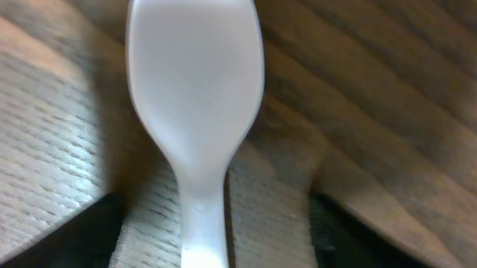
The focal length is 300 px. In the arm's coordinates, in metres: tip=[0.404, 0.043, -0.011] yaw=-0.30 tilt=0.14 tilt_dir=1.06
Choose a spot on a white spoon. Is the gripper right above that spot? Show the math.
White spoon: at (196, 66)
Spot straight below the gripper: (208, 209)
Error right in the picture: about -0.003 m
Error up in the picture: about 0.048 m
Picture right, in the arm's axes = (cos(yaw), sin(yaw)) = (cos(-0.30), sin(-0.30)) = (0.955, -0.296)
Picture up, in the arm's axes = (-sin(yaw), cos(yaw)) = (0.296, 0.955)
Move = error right * picture right + error up * picture up = -0.003 * (0.955, -0.296) + 0.048 * (0.296, 0.955) = (0.011, 0.047) m
Goal = tip + move = (0.404, 0.043) + (0.011, 0.047) = (0.415, 0.090) m
Length of the move = sqrt(0.011^2 + 0.047^2) = 0.048 m
Lined up (within 0.02 m)? 0.048 >= 0.02, so no
